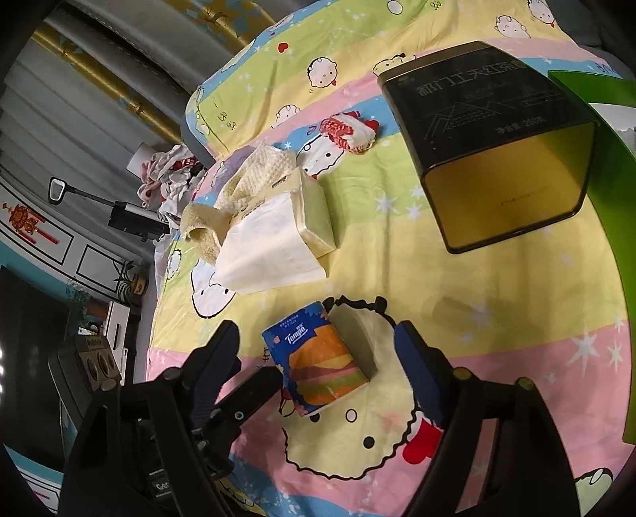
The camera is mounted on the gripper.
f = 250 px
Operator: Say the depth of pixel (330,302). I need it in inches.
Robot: 8.1 in.
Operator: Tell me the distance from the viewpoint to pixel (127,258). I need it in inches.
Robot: 70.6 in.
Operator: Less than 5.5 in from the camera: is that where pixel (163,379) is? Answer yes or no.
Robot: Yes.
